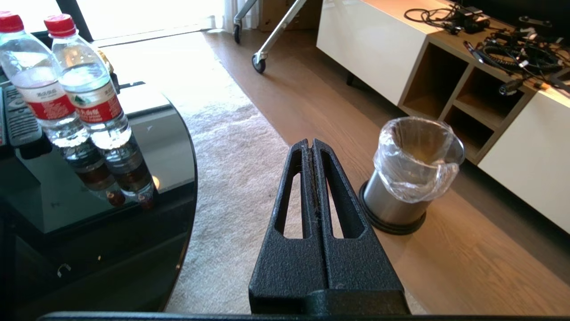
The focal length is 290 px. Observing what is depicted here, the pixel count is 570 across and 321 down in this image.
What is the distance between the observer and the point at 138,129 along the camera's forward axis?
1.758ft

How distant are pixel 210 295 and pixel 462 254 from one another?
0.764 metres

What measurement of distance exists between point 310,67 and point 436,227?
1077 mm

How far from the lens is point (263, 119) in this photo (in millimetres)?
1284

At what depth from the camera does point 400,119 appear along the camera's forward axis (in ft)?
2.708

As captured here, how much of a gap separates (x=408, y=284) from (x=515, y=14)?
1.110m

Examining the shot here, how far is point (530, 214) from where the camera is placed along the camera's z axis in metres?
1.019

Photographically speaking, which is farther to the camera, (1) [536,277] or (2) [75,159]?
(1) [536,277]

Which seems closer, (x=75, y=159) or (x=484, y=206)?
(x=75, y=159)

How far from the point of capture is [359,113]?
4.503 ft

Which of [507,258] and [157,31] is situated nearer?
[507,258]

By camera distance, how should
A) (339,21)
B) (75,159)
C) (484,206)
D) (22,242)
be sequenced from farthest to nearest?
(339,21)
(484,206)
(75,159)
(22,242)

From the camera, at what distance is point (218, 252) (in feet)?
2.800

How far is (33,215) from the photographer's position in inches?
16.12

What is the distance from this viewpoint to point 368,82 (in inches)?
52.68

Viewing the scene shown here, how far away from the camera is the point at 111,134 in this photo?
47.6 centimetres

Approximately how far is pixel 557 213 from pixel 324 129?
0.815 metres

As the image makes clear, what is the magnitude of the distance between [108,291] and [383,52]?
122.3 centimetres

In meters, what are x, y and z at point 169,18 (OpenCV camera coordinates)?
(-0.730, -0.950, 1.830)

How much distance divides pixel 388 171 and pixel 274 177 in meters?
0.428

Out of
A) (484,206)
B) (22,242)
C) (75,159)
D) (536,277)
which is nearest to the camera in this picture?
(22,242)

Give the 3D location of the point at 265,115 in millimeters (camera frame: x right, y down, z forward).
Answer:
(-88, -232, 1307)

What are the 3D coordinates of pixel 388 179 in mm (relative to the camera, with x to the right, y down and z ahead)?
(276, 33, 775)
